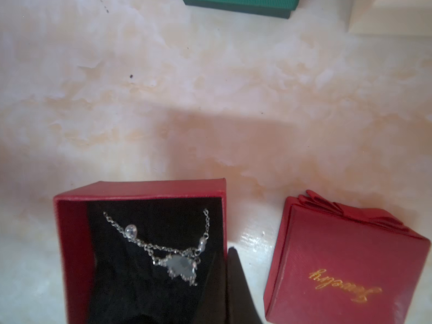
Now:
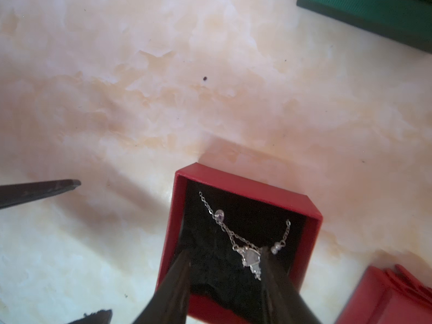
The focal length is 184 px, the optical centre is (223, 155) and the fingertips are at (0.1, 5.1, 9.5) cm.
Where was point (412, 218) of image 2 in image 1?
[308, 149]
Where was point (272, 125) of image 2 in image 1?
[189, 101]
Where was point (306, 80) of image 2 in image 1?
[206, 59]
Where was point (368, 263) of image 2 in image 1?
[286, 194]
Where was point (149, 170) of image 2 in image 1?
[102, 162]
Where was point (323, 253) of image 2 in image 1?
[250, 196]
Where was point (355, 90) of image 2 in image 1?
[243, 59]
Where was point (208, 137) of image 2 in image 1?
[143, 123]
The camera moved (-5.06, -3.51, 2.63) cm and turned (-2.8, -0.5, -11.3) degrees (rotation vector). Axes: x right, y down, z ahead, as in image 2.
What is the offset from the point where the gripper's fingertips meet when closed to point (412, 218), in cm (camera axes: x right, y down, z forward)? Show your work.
Same point in image 1: (308, 149)
Lens distortion: small
With the camera's turn undone = (308, 149) rotated by (2.8, 0.5, 11.3) degrees = (310, 157)
Shift in x = 310 - 412 = -102 px
Pixels from centre = 310 - 223 = 87 px
Depth = (focal length · move right - pixels from centre · move ahead) / shift = (184 · (-5.06) - 87 · 2.63) / (-102) = (-931.04 - 228.81) / (-102) = -1159.85 / (-102) = 11.4 cm
Right of the camera ≈ 11.7 cm
Down from the camera ≈ 3.7 cm
Offset = (right, down, depth) - fingertips = (11.7, 3.7, 11.4) - (0.1, 5.1, 9.5) = (11.6, -1.4, 1.9) cm
Is that point where the fingertips would close? no
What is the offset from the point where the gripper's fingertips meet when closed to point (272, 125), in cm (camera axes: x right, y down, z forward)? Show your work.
Same point in image 1: (189, 101)
Lens distortion: small
With the camera's turn undone = (189, 101) rotated by (2.8, 0.5, 11.3) degrees = (202, 86)
Shift in x = 202 - 272 = -70 px
Pixels from centre = 202 - 223 = -21 px
Depth = (focal length · move right - pixels from centre · move ahead) / shift = (184 · (-5.06) - (-21) · 2.63) / (-70) = (-931.04 - (-55.23)) / (-70) = -875.81 / (-70) = 12.5 cm
Right of the camera = (x - centre x) · depth / focal length = (272 - 223) · 12.5 / 184 = 3.3 cm
Down from the camera = (y - centre y) · depth / focal length = (125 - 155) · 12.5 / 184 = -2.0 cm
Offset = (right, down, depth) - fingertips = (3.3, -2.0, 12.5) - (0.1, 5.1, 9.5) = (3.2, -7.1, 3.0) cm
Is that point where the fingertips would close? no
